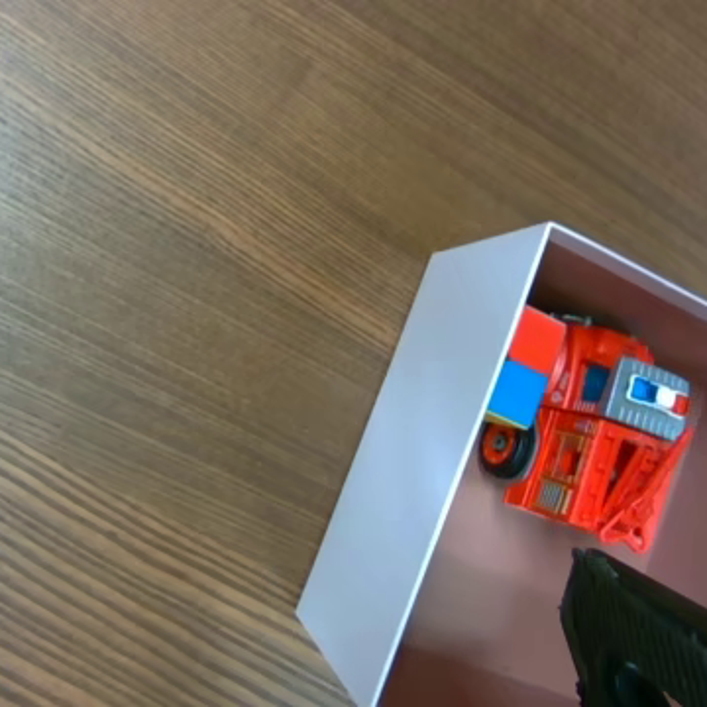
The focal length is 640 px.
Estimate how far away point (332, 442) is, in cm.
30.9
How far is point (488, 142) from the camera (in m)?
0.33
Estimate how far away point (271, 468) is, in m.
0.30
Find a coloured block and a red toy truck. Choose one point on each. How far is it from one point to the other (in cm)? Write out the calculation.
Coloured block: pixel (517, 399), depth ≈ 28.1 cm
Red toy truck: pixel (590, 460), depth ≈ 27.2 cm
Gap across the image ≈ 3.8 cm
Depth gap = 28.1 - 27.2 = 0.9 cm
Straight-line distance = sqrt(gap across the image^2 + depth gap^2) = sqrt(3.8^2 + 0.9^2) = 3.9 cm
